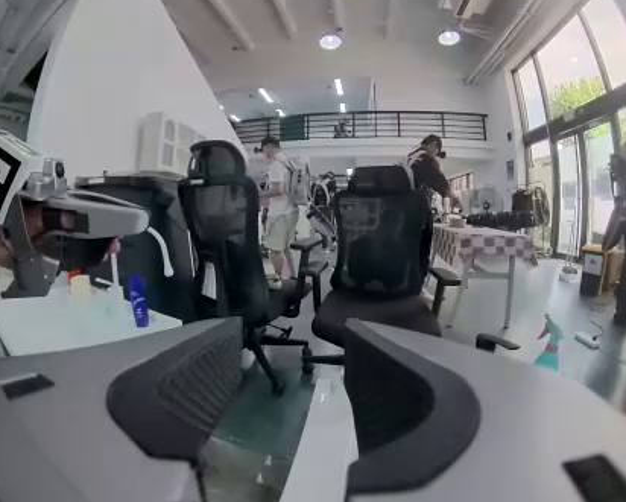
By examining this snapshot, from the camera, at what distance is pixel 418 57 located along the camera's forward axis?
480.8cm

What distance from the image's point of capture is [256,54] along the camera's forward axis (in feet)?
16.464

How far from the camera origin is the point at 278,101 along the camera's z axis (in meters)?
5.836

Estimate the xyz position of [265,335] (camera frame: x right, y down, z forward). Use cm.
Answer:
(-27.6, 50.9, 134.3)

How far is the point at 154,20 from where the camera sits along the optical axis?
1521 millimetres

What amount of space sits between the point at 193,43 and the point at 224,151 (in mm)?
6829

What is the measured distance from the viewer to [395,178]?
3.987ft

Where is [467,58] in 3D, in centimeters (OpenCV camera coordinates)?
(460.1, -514.1, 447.9)

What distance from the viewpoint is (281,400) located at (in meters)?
1.026

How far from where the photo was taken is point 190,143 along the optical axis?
8.146ft

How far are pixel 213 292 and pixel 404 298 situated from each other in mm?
927

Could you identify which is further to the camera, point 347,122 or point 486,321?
point 347,122

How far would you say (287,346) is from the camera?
4.812 feet

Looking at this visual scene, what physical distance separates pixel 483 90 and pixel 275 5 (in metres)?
6.025

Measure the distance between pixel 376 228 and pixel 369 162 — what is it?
216.12 inches

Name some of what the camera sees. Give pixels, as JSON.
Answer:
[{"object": "spray bottle", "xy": [552, 349]}]

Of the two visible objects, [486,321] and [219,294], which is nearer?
[219,294]

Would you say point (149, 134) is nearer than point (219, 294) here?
No
